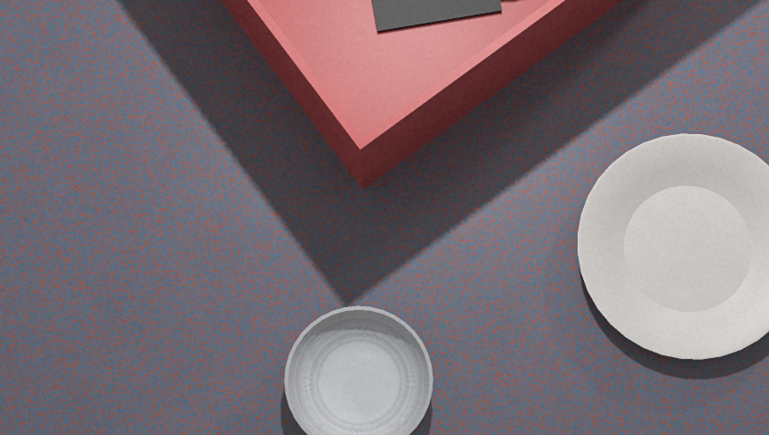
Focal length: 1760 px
Measured point to point, the plate at x=680, y=246 and the surface at x=339, y=404 are 30 cm apart.
Along the camera's viewing axis, the plate at x=680, y=246 is 143 cm out.
Looking through the camera, the surface at x=82, y=181 is about 144 cm away.
